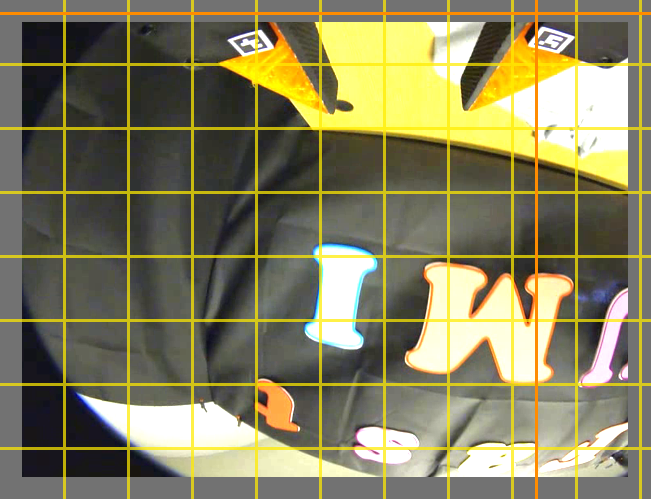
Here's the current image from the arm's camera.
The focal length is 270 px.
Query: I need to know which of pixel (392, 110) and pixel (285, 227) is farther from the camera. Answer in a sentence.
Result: Pixel (285, 227), it's more distant.
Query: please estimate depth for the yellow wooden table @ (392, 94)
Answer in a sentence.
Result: It's 44.1 centimetres away.
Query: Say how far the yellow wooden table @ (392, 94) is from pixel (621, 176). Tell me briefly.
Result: Around 67.7 centimetres, point to point.
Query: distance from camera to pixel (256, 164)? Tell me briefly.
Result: Depth: 82.1 centimetres.
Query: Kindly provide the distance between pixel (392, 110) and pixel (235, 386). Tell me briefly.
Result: Somewhere around 126.4 centimetres.
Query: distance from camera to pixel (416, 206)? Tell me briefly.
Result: About 60.2 centimetres from the camera.
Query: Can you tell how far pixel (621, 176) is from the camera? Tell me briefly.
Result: Looks like 32.0 centimetres.
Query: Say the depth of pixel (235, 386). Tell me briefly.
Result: Roughly 95.2 centimetres.
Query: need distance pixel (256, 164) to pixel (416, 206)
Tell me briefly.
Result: Just about 54.8 centimetres.
